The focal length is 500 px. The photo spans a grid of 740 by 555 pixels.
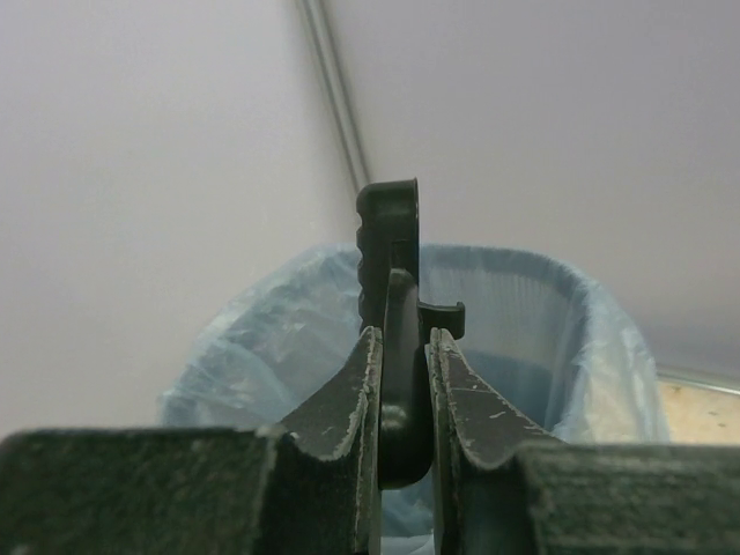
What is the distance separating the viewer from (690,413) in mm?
551

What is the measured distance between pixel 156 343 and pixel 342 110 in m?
0.414

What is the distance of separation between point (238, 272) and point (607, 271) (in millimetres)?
483

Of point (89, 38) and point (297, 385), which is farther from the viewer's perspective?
point (89, 38)

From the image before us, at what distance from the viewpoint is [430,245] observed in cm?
40.6

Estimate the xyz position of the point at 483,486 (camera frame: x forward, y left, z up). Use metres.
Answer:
(0.046, -0.011, -0.020)

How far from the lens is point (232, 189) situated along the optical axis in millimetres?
632

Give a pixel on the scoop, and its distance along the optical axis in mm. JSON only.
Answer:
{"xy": [389, 237], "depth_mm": 204}

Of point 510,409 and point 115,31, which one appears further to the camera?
point 115,31

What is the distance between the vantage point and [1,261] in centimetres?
45.2

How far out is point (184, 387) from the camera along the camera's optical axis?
32.5 cm

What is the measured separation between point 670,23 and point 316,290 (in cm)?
43.1

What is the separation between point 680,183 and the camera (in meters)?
0.533

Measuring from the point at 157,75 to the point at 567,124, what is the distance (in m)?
0.458

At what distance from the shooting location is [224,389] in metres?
0.340

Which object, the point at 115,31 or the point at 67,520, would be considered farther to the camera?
the point at 115,31

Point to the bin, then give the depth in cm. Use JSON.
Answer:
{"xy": [541, 335], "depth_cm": 35.9}

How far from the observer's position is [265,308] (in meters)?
0.384

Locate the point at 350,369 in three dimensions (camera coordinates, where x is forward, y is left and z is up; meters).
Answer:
(0.116, 0.004, -0.021)
